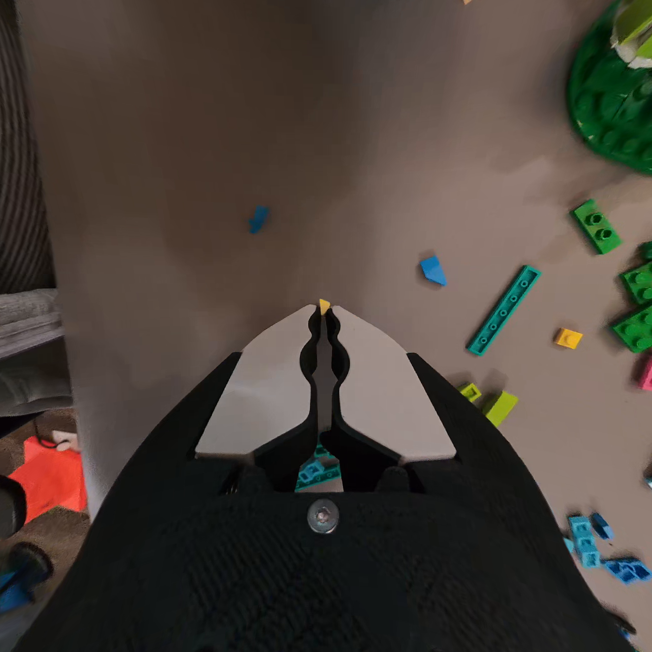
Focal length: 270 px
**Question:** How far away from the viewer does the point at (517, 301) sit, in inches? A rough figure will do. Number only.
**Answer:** 5

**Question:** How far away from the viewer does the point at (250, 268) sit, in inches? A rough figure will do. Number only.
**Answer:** 6

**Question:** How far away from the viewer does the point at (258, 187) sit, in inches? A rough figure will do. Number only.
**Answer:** 6

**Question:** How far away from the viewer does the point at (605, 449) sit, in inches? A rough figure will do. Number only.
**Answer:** 6

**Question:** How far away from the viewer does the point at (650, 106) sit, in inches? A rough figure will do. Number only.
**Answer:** 4

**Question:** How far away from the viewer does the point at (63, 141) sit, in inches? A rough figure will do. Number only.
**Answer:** 6

